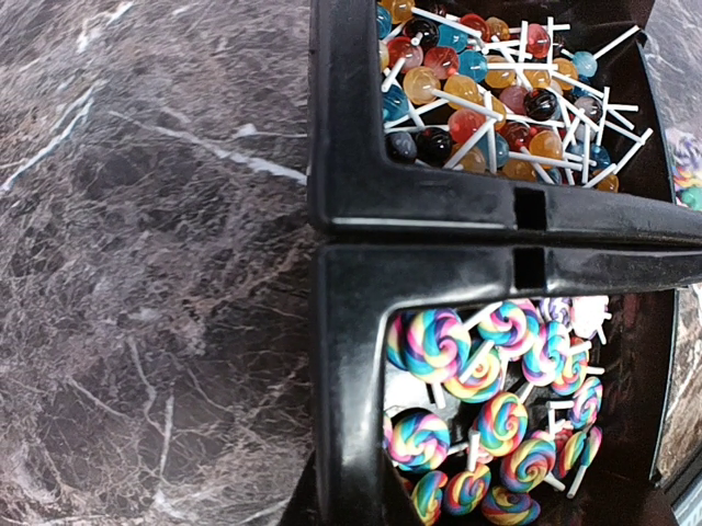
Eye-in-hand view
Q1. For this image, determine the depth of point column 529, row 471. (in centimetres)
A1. 13 centimeters

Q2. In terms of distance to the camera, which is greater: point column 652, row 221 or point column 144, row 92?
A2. point column 144, row 92

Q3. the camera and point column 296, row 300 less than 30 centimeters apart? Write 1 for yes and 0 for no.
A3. 1

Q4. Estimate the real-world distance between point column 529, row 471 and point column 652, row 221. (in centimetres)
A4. 12 centimeters

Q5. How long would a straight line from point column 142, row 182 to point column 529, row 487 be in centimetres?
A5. 22 centimeters

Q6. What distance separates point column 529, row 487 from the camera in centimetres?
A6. 13 centimeters

